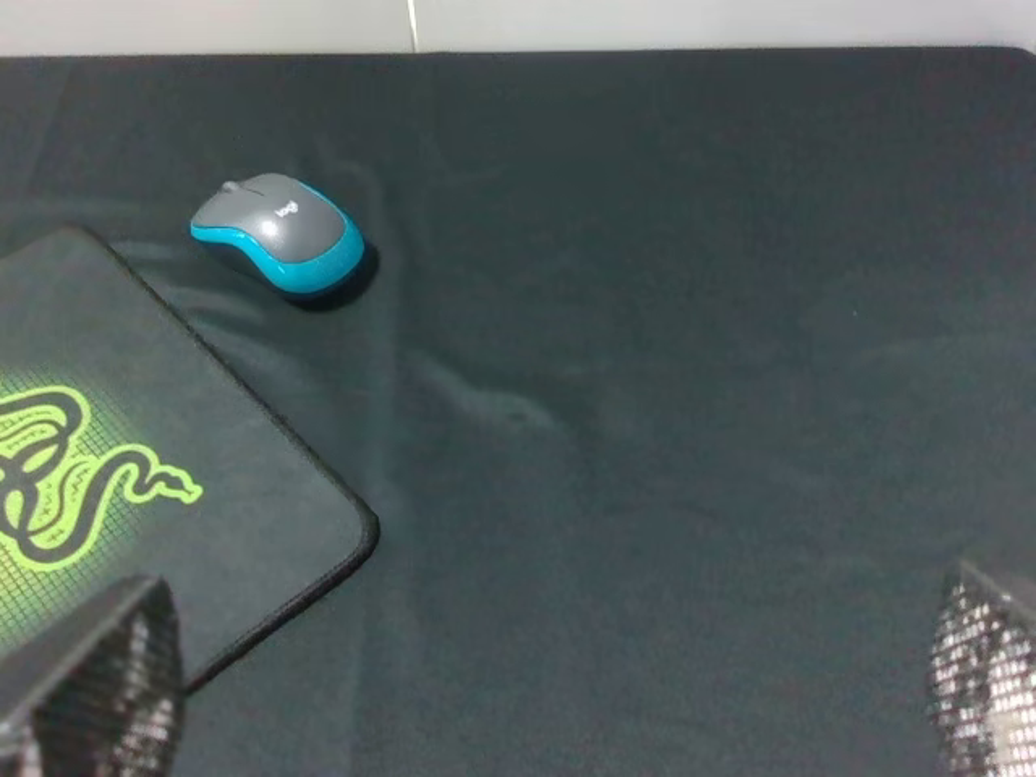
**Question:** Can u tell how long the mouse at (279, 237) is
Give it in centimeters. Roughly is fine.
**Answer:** Roughly 8cm.

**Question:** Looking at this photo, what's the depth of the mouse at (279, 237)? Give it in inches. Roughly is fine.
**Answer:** Roughly 18in.

